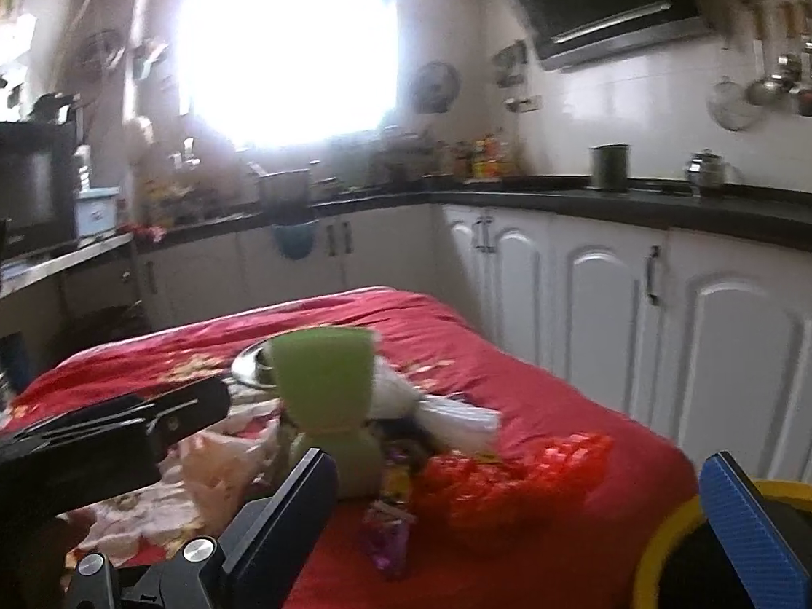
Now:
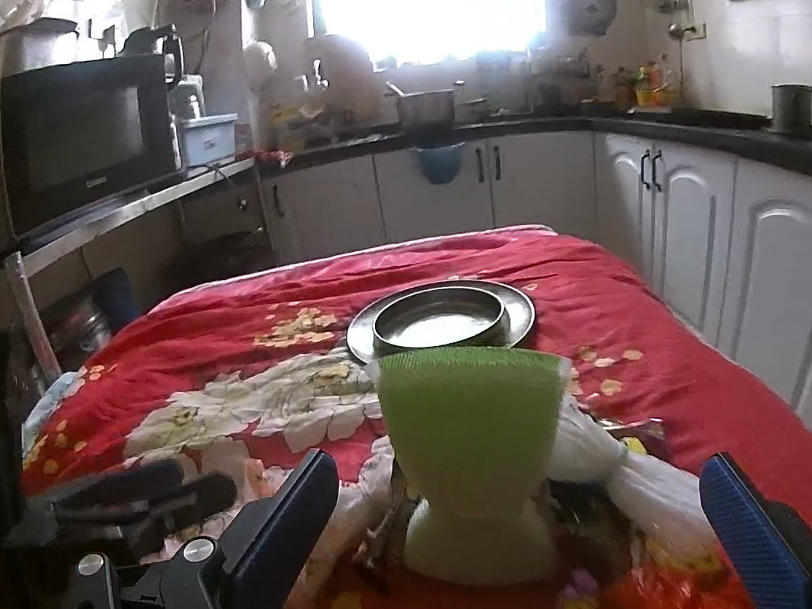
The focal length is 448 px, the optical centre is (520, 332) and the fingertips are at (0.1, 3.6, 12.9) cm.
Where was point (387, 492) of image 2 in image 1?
[275, 438]
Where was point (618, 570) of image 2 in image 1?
[425, 461]
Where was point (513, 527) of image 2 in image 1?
[356, 438]
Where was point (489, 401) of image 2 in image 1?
[333, 353]
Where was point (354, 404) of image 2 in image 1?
[243, 409]
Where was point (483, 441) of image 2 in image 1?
[330, 377]
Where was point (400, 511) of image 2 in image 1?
[285, 446]
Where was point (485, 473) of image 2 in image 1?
[333, 399]
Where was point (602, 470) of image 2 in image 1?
[409, 407]
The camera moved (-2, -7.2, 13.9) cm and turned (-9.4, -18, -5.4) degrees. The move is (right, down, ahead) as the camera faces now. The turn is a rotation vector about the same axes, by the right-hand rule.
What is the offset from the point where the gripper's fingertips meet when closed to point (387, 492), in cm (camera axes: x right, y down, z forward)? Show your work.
Match in image 1: (275, 438)
Lens distortion: large, but it has little effect on this depth
With the camera's turn undone = (275, 438) rotated by (9.4, 18, 5.4) degrees = (434, 341)
Shift in y = 341 - 492 = -151 px
Pixels from centre = 341 - 332 = 9 px
Depth = (focal length * move down - pixels from centre * move ahead) / shift = (448 * (-7.2) - 9 * 13.9) / (-151) = (-3225.6 - 125.1) / (-151) = -3350.7 / (-151) = 22.2 cm
Right of the camera ≈ -7.1 cm
Down from the camera ≈ 8.6 cm
From the fingertips = (right, down, depth) - fingertips = (-7.1, 8.6, 22.2) - (0.1, 3.6, 12.9) = (-7.2, 5.0, 9.3) cm
Would the fingertips close on that exact spot? no
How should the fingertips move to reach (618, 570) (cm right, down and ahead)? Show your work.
Match in image 1: (425, 461)
Lens distortion: too large to triangulate
Estimated depth ≈ 18.2 cm
Right of the camera ≈ 4.5 cm
Down from the camera ≈ 10.9 cm
From the fingertips = (right, down, depth) - fingertips = (4.5, 10.9, 18.2) - (0.1, 3.6, 12.9) = (4.4, 7.3, 5.3) cm
Would the fingertips close on that exact spot? no
